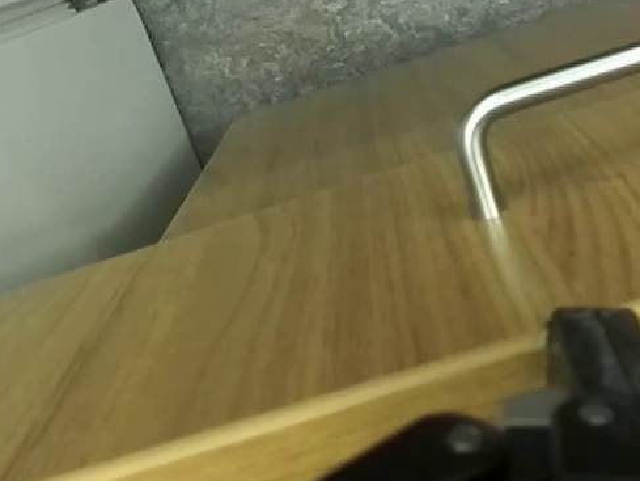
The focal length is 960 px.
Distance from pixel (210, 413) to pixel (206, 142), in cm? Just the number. 85.2
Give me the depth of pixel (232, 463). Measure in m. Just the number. 0.191
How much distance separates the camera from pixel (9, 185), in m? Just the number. 0.568
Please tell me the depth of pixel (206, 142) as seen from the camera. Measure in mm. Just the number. 1033
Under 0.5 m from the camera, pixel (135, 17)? No
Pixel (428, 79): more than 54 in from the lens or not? No
